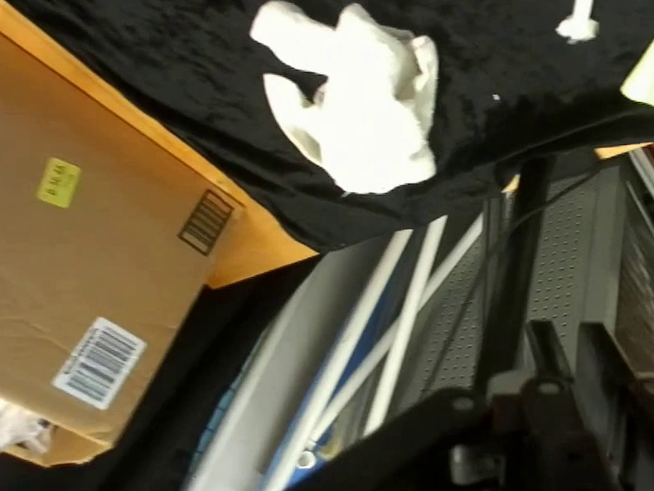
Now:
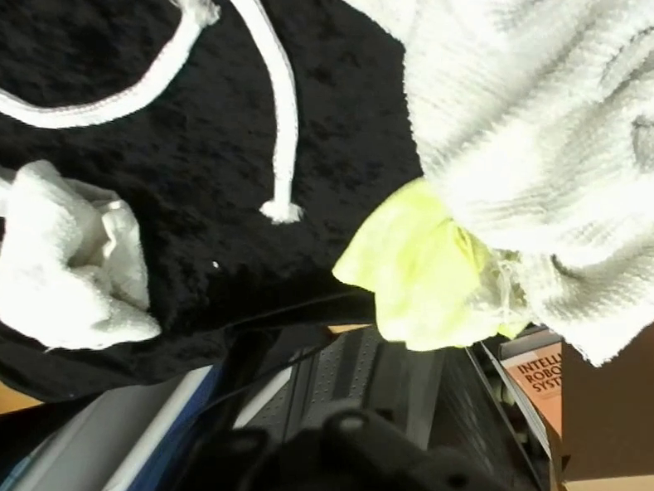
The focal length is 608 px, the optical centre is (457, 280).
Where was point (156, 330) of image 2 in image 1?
[433, 170]
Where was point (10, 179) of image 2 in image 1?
[332, 24]
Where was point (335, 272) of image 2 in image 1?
[623, 89]
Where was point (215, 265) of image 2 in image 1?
[496, 98]
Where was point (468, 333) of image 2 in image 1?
out of view
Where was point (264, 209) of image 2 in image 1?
[560, 28]
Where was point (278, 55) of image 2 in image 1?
out of view
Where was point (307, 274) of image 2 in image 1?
[589, 96]
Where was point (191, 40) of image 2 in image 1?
out of view
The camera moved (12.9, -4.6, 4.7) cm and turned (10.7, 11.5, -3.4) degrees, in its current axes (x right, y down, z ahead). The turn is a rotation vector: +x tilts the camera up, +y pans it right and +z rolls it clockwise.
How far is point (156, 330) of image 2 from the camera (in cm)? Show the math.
In image 1: (433, 170)
Lens distortion: small
With the camera's turn undone = (433, 170) rotated by (-10.7, -11.5, 3.4) degrees = (313, 279)
Parallax in x = 313 - 156 = 157 px
Pixels from centre = 313 - 457 = -144 px
Depth = (focal length · move right - pixels from centre · move ahead) / parallax = (608 · 12.9 - (-144) · 4.7) / 157 = (7843.2 - (-676.8)) / 157 = 8520 / 157 = 54.3 cm
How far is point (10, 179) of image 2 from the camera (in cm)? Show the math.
In image 1: (332, 24)
Lens distortion: small
With the camera's turn undone = (332, 24) rotated by (-10.7, -11.5, 3.4) degrees = (222, 128)
Parallax in x = 222 - 10 = 212 px
Pixels from centre = 222 - 457 = -235 px
Depth = (focal length · move right - pixels from centre · move ahead) / parallax = (608 · 12.9 - (-235) · 4.7) / 212 = (7843.2 - (-1104.5)) / 212 = 8947.7 / 212 = 42.2 cm
